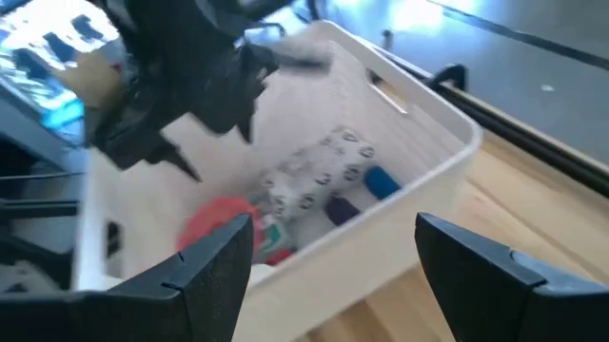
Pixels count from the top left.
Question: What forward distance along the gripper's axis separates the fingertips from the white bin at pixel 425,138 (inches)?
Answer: Approx. 8.8 inches.

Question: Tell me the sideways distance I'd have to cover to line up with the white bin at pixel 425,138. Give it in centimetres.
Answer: 11.1 centimetres to the right.

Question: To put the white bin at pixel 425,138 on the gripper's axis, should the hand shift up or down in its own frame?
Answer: Down.

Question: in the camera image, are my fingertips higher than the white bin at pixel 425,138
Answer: No.

